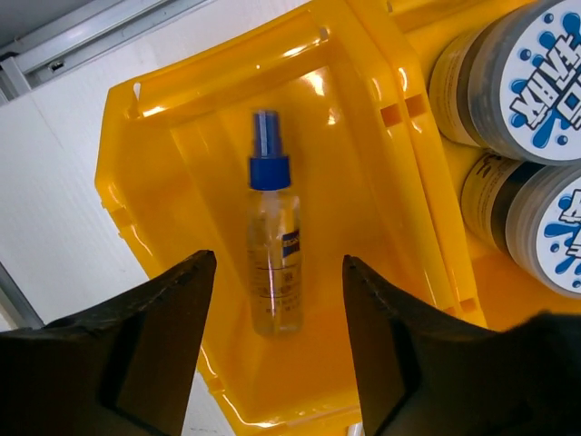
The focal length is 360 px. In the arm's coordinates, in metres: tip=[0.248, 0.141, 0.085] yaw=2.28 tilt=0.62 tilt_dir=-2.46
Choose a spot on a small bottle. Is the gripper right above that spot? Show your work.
Small bottle: pixel (273, 203)
Spot straight below the gripper: (277, 233)
Offset right in the picture ≈ -0.002 m
Offset up in the picture ≈ 0.015 m
Picture right, in the arm's axes = (cos(yaw), sin(yaw)) = (cos(2.28), sin(2.28)) = (-0.651, 0.759)
Picture up, in the arm's axes = (-sin(yaw), cos(yaw)) = (-0.759, -0.651)
Move = offset right × picture right + offset up × picture up = -0.002 × (-0.651, 0.759) + 0.015 × (-0.759, -0.651) = (-0.010, -0.011) m
Target = tip + move = (0.248, 0.141) + (-0.010, -0.011) = (0.238, 0.130) m
Distance to move = √((-0.010)² + (-0.011)²) = 0.015 m
Lined up (within 0.02 m)? 0.015 < 0.02, so yes
